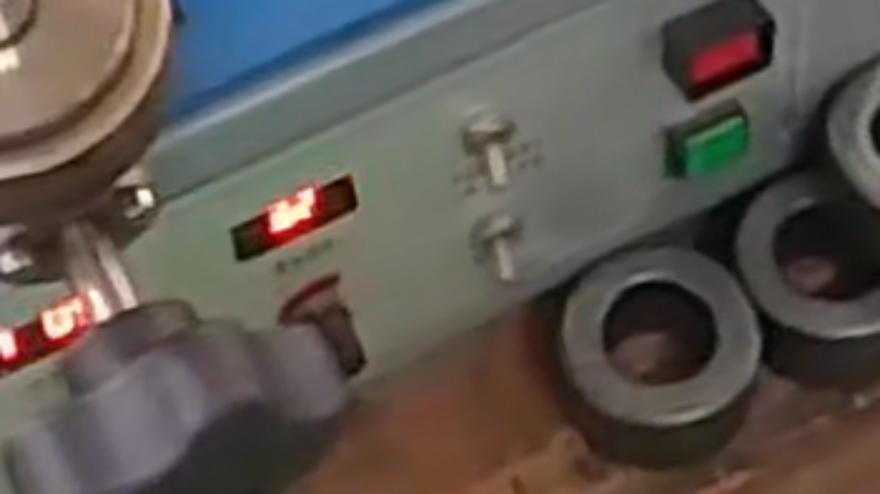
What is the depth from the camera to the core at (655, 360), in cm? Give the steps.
Edges: (660, 245), (660, 468)
True size across the line of sight ≈ 7.0 cm
Apparent size = 468 - 245 = 223 px
Focal length ≈ 1890 px
Distance = focal length · true size / apparent size = 1890 · 7.0 / 223 = 59.3 cm
